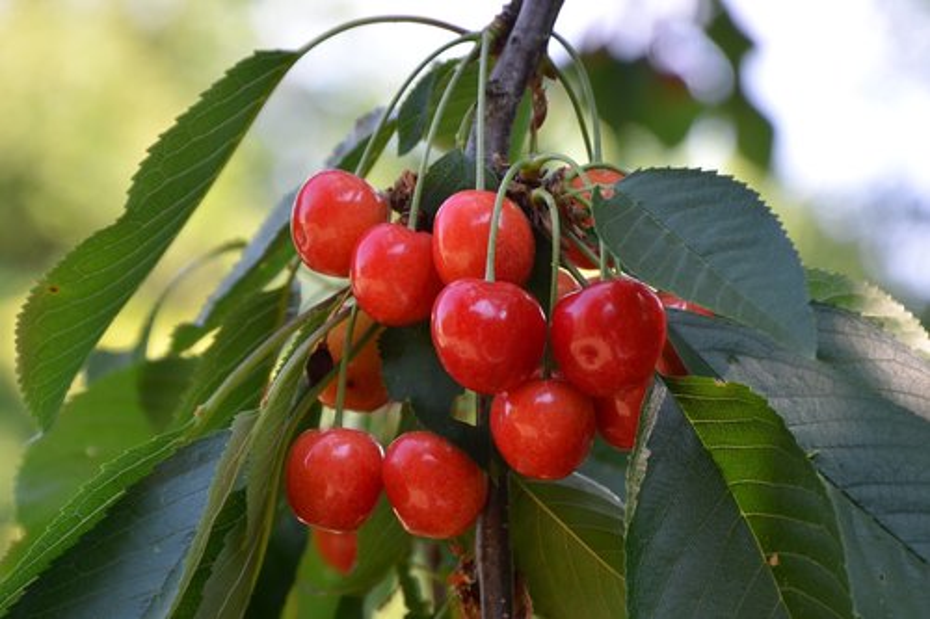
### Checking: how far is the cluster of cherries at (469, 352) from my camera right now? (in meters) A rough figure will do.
approximately 0.36 m

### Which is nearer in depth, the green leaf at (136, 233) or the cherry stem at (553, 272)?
the cherry stem

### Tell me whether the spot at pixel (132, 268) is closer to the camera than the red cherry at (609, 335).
no

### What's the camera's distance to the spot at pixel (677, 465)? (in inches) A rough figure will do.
approximately 14 in

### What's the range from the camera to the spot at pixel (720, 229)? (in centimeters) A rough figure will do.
approximately 34 cm

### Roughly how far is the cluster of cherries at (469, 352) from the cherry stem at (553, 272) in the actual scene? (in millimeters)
approximately 26 mm

